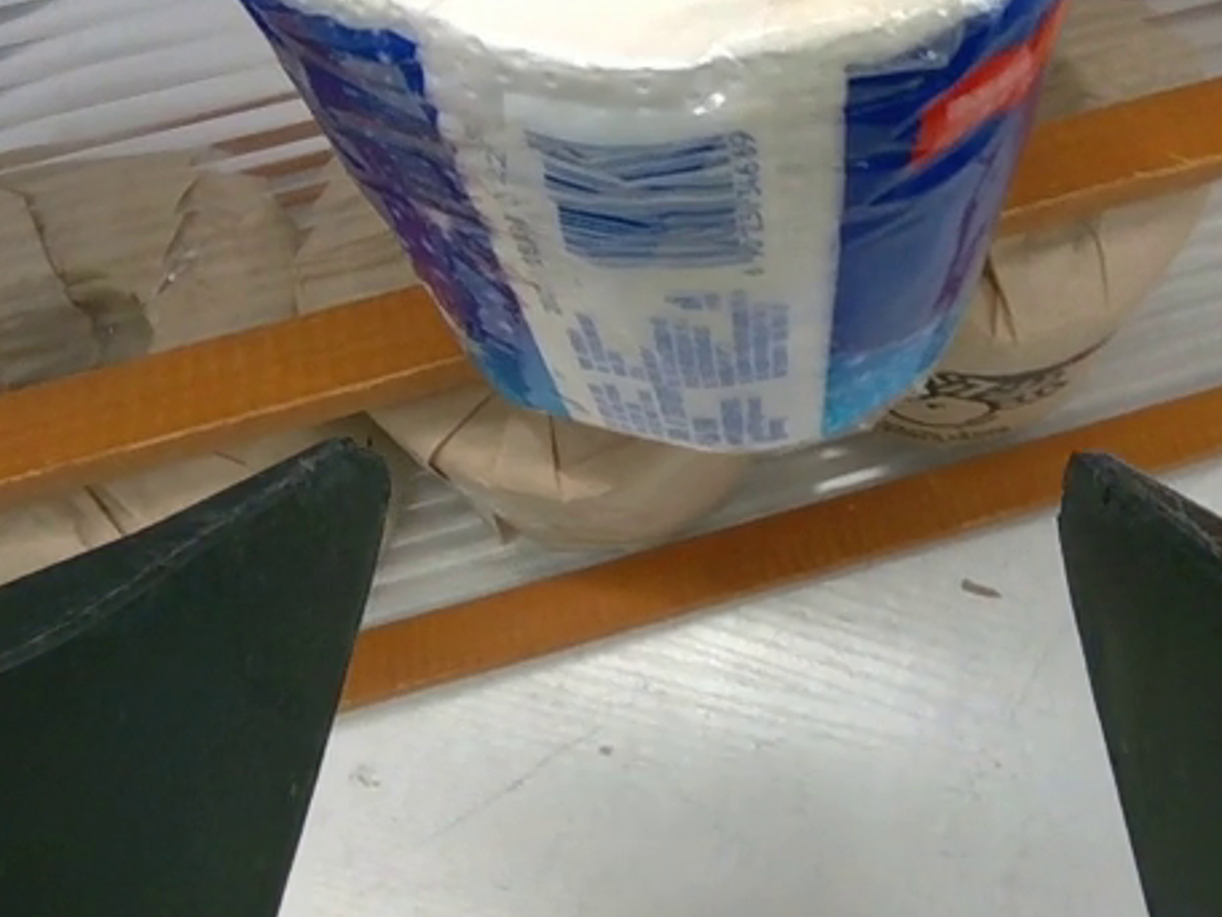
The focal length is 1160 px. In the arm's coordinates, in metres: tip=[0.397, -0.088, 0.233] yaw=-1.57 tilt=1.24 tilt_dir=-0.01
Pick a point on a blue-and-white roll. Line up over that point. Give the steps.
Blue-and-white roll: pixel (671, 84)
Spot straight below the gripper: (717, 644)
Offset right in the image ~ -0.004 m
Offset up in the image ~ 0.024 m
Image right, in the arm's axes = (cos(yaw), sin(yaw)) = (cos(-1.57), sin(-1.57)) = (0.001, -1.000)
Image up, in the arm's axes = (-sin(yaw), cos(yaw)) = (1.000, 0.001)
Move = offset right * image right + offset up * image up = -0.004 * (0.001, -1.000) + 0.024 * (1.000, 0.001) = (0.024, 0.004) m
New position = tip + move = (0.397, -0.088) + (0.024, 0.004) = (0.421, -0.084) m
Distance to move = sqrt(0.024**2 + 0.004**2) = 0.024 m
Lined up before the move (within 0.02 m)? 0.024 >= 0.02, so no
